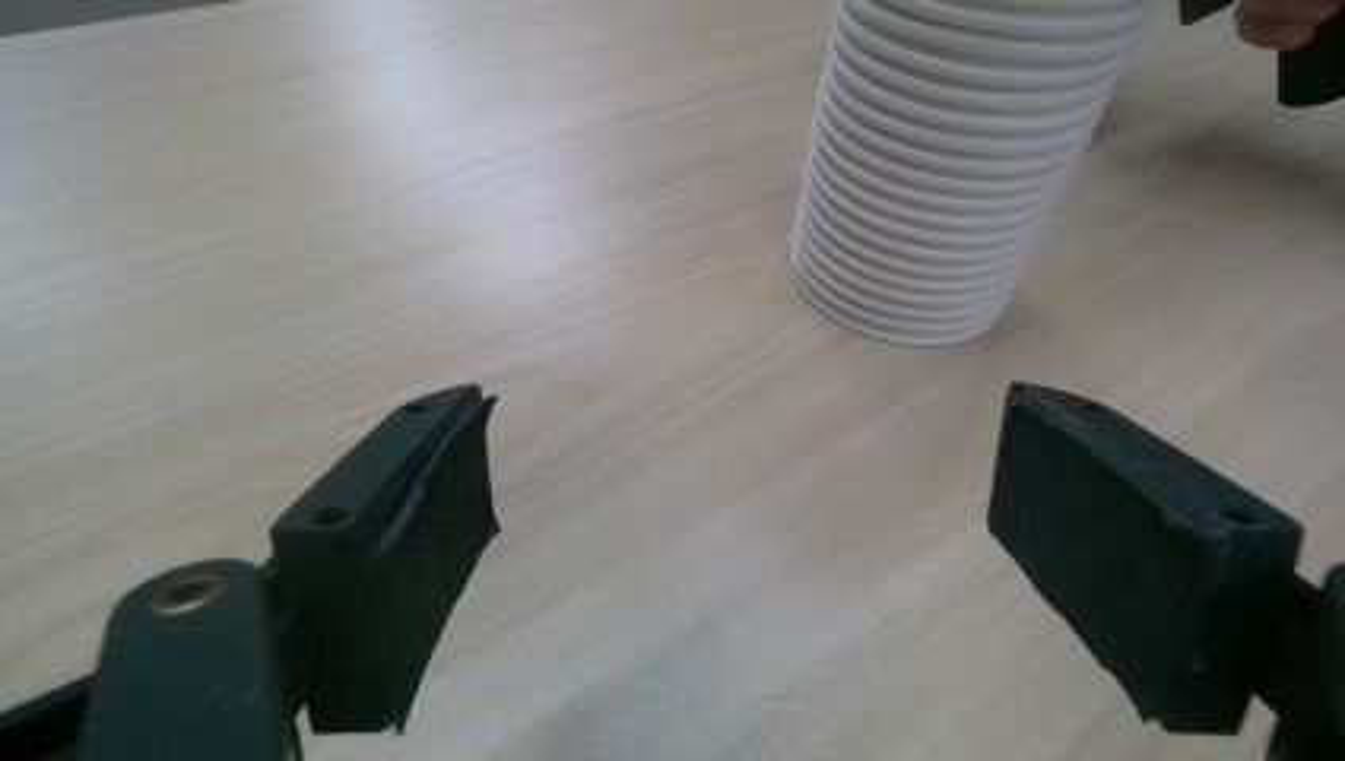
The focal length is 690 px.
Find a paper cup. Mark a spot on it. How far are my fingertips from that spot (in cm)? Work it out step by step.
Where the fingertips would meet: at (731, 426), depth ≈ 11.4 cm
Paper cup: at (969, 84), depth ≈ 15.4 cm
Forward = object depth − fingertip depth = 15.4 − 11.4 = 4.0 cm
Right of the fingertips ≈ 5.7 cm
Down from the fingertips ≈ -7.4 cm
Distance = √(forward² + right² + down²) = √(4.0² + 5.7² + (-7.4)²) = 10.2 cm
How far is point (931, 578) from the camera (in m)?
0.16
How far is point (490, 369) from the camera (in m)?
0.20
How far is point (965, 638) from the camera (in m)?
0.15
